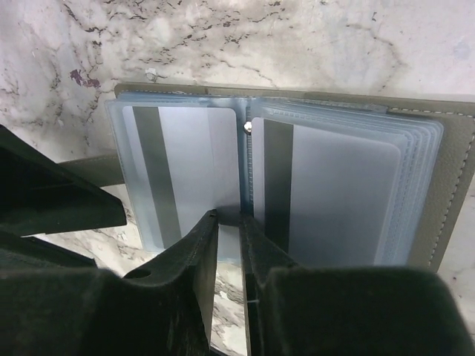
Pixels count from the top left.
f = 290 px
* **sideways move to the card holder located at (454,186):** Right: 8.1 cm.
